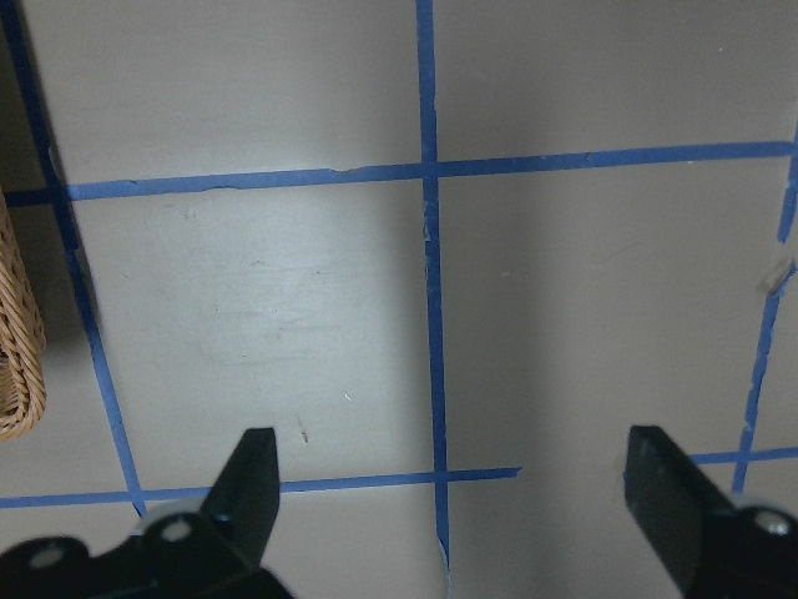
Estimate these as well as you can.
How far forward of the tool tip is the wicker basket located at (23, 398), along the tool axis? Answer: Roughly 171 mm
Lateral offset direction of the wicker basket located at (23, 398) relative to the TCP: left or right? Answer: Left
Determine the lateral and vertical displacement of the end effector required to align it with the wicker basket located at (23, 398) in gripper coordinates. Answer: Left: 244 mm, then down: 59 mm
